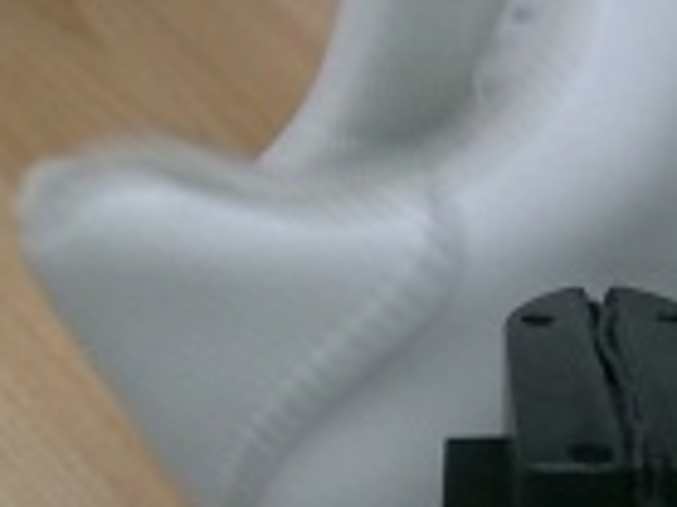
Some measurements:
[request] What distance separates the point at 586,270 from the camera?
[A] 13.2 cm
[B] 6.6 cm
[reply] A
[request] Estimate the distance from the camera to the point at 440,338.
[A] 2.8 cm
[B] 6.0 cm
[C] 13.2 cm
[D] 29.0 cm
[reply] C
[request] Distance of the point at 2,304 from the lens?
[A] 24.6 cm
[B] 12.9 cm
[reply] A
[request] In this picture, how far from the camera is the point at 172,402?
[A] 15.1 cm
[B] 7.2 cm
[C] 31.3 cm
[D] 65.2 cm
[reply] A
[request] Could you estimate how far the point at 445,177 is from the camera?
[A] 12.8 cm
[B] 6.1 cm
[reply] A
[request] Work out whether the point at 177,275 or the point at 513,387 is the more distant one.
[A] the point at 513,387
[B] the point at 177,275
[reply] B
